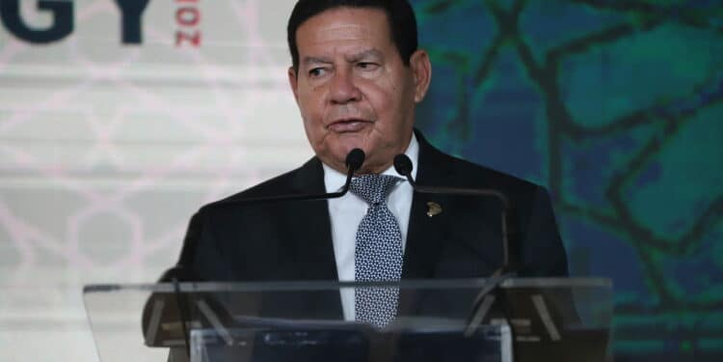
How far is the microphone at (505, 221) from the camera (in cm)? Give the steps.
Edge pixels: (400, 154), (515, 273)
Physical span parallel to the image plane ≈ 18.7 cm
Span in the image = √((515 - 400)² + (273 - 154)²) = 165 px
Focal length ≈ 4470 px
Distance from the camera = focal length · physical span / span in the image = 4470 · 18.7 / 165 = 506.6 cm
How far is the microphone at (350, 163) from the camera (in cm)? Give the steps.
Edge pixels: (209, 206), (360, 148)
Physical span parallel to the image plane ≈ 18.7 cm
Span in the image = √((360 - 209)² + (206 - 148)²) = 162 px
Distance from the camera = focal length · physical span / span in the image = 4470 · 18.7 / 162 = 516.0 cm
